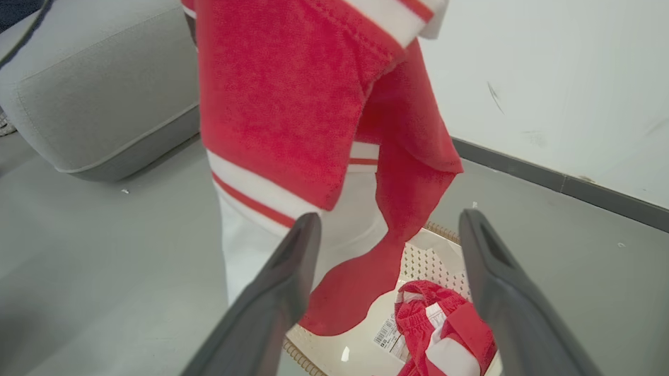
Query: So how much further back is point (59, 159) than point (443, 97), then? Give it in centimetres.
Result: Estimated 15.5 centimeters.
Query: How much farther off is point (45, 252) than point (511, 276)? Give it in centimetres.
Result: It's 75.3 centimeters farther away.
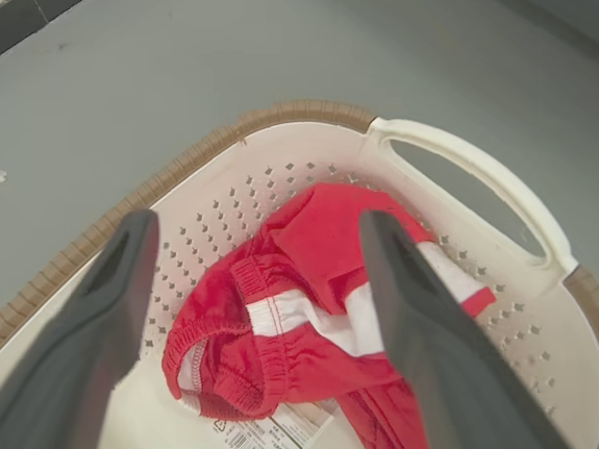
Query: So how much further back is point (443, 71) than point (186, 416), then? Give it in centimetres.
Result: Estimated 10.8 centimeters.
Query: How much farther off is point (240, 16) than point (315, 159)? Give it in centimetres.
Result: It's 18.9 centimeters farther away.
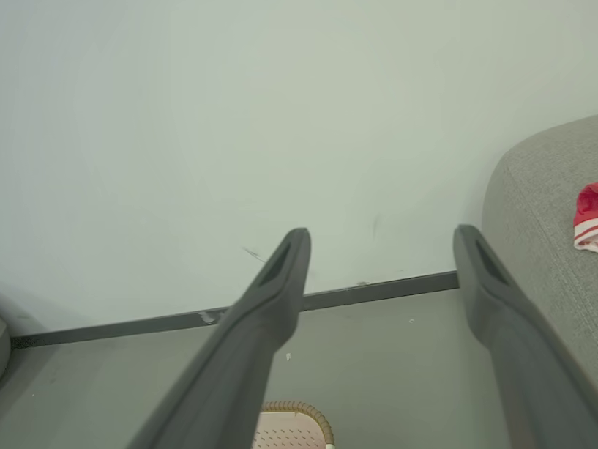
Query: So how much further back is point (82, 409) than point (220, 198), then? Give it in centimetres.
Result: Estimated 16.0 centimeters.
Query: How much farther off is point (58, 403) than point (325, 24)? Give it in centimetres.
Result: It's 42.4 centimeters farther away.
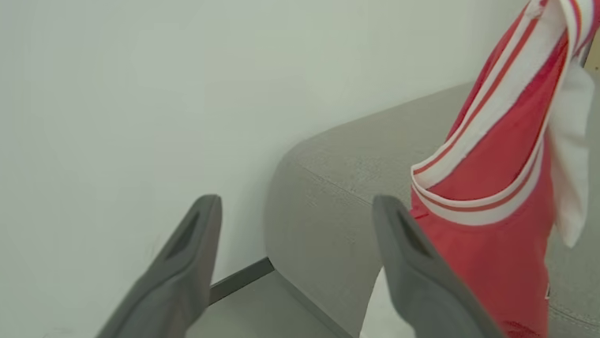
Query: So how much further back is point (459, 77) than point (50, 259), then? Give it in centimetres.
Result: Estimated 51.2 centimeters.
